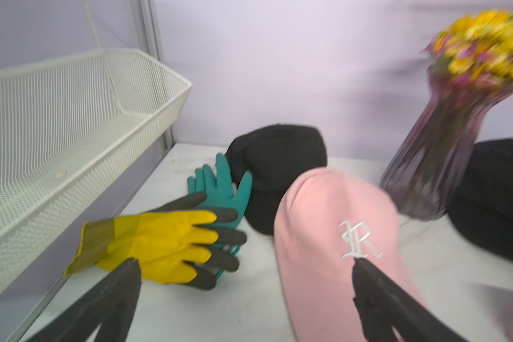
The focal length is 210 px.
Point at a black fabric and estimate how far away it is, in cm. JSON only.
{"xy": [279, 150], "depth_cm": 38.2}
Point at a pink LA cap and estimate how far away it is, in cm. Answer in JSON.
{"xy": [336, 222], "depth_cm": 26.6}
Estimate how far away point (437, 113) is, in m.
0.302
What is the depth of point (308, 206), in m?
0.294
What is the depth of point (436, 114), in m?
0.303
